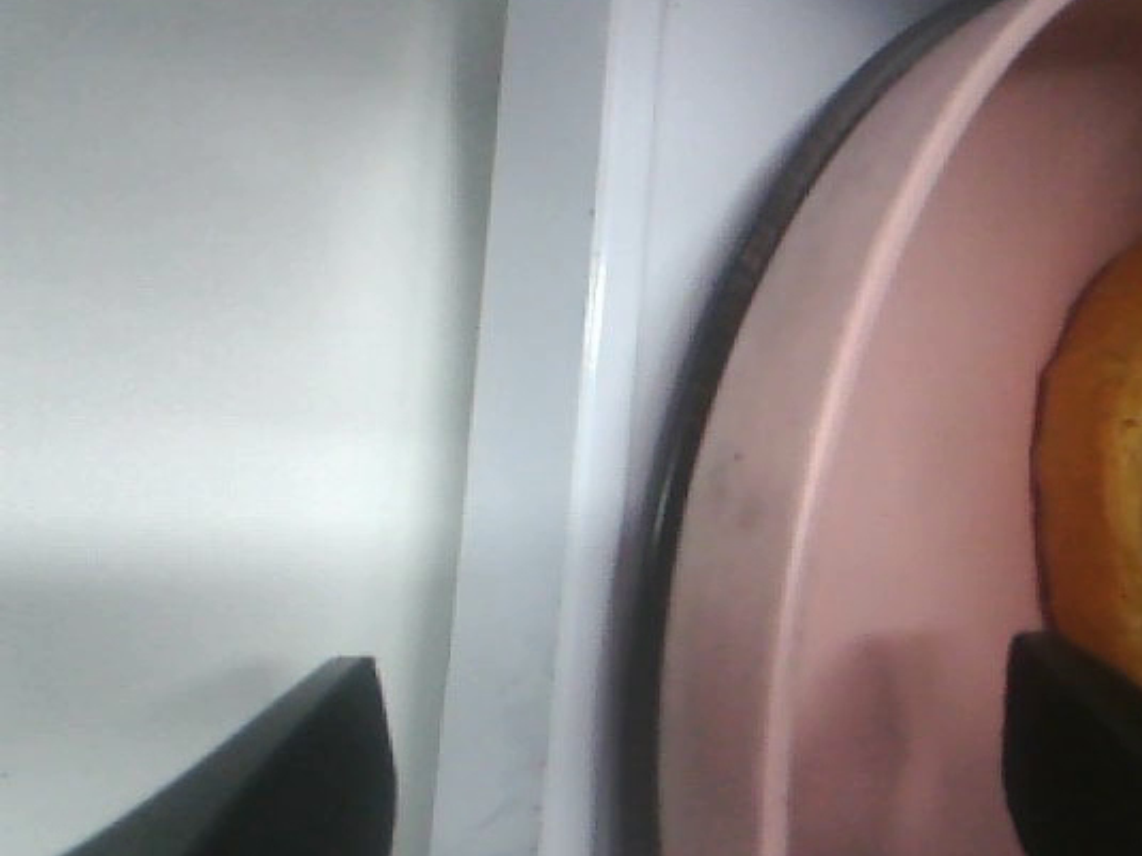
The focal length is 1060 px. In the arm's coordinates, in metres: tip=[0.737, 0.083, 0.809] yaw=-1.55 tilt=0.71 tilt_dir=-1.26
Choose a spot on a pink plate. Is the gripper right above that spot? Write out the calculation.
Pink plate: pixel (854, 609)
Spot straight below the gripper: (624, 685)
Error right in the image: about 0.044 m
Error up in the image: about 0.000 m
Image right, in the arm's axes = (cos(yaw), sin(yaw)) = (cos(-1.55), sin(-1.55)) = (0.021, -1.000)
Image up, in the arm's axes = (-sin(yaw), cos(yaw)) = (1.000, 0.021)
Move = error right * image right + error up * image up = 0.044 * (0.021, -1.000) + 0.000 * (1.000, 0.021) = (0.001, -0.044) m
Goal = tip + move = (0.737, 0.083) + (0.001, -0.044) = (0.738, 0.039) m
Length of the move = sqrt(0.001^2 + (-0.044)^2) = 0.044 m
Lined up (within 0.02 m)? 0.044 >= 0.02, so no
